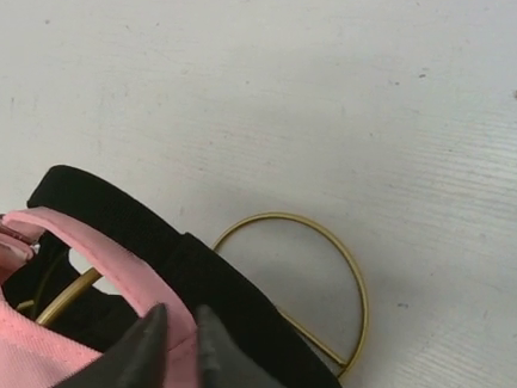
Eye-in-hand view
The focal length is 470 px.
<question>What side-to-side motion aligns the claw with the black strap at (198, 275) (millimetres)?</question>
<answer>5 right</answer>
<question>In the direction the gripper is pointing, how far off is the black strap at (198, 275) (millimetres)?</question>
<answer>25</answer>
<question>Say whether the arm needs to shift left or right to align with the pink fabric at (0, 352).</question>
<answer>left</answer>
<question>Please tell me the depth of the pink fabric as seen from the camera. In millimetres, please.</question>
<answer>152</answer>
